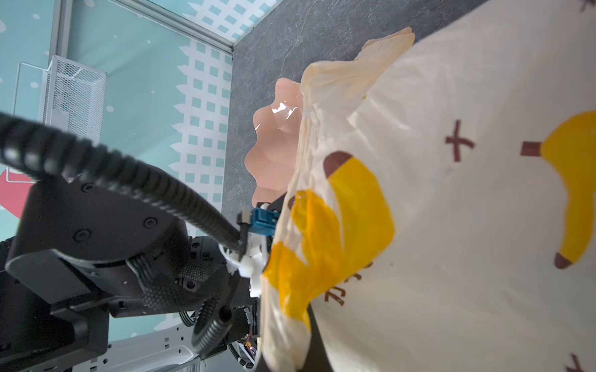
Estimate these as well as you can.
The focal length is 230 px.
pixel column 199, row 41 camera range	29 inches
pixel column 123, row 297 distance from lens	6 inches
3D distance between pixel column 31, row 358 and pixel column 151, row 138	25 inches
